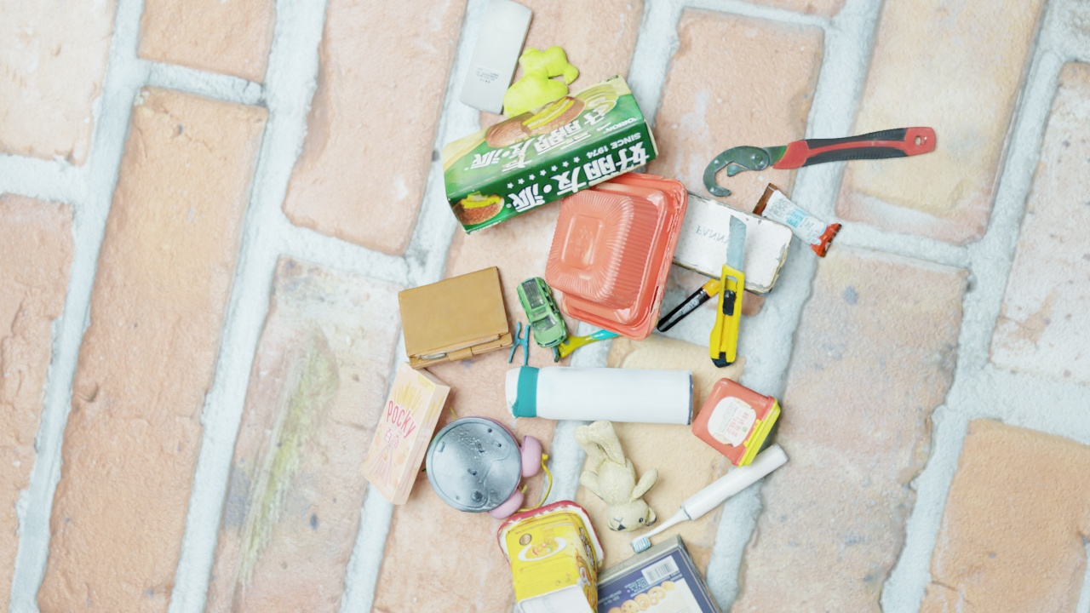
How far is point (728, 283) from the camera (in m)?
0.885
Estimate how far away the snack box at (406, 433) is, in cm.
96.7
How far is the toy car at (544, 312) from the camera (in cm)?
95.7
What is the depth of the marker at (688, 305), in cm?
95.5
